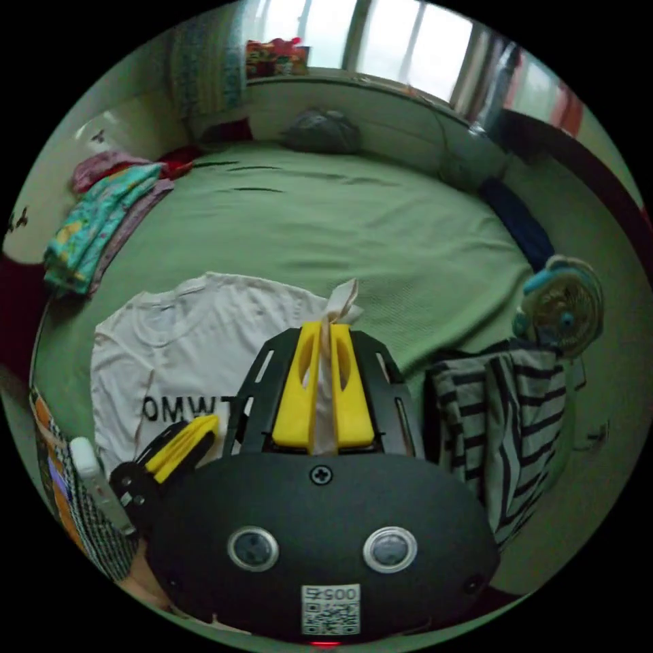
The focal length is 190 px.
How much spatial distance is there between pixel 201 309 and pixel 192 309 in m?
0.017

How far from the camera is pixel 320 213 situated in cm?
42.8

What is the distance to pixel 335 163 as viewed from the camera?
61.2 centimetres

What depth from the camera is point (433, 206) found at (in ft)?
1.785

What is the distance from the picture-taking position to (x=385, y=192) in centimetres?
53.8

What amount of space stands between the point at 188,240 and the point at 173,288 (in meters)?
0.149

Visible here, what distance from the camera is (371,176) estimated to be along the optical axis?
0.589m

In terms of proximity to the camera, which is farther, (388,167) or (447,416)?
(388,167)

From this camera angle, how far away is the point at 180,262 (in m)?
0.322

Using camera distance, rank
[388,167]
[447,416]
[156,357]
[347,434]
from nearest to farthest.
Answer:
1. [347,434]
2. [447,416]
3. [156,357]
4. [388,167]

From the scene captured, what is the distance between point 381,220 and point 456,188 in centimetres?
78.1

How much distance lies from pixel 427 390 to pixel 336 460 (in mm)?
273

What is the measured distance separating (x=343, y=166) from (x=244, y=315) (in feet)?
2.462

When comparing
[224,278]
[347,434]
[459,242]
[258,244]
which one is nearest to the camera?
[347,434]

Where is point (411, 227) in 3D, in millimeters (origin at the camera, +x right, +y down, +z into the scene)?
(234, -289, 456)

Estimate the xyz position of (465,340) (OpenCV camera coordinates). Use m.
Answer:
(0.266, 0.017, 0.313)

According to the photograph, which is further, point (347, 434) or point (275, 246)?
point (275, 246)

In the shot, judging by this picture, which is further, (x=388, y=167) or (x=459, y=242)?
(x=388, y=167)

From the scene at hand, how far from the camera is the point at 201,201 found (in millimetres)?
425

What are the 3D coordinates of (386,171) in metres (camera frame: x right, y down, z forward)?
(0.254, -0.698, 0.640)

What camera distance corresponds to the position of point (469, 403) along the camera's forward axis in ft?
0.512

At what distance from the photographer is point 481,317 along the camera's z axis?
0.329 meters

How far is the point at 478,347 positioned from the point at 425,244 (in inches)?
11.19
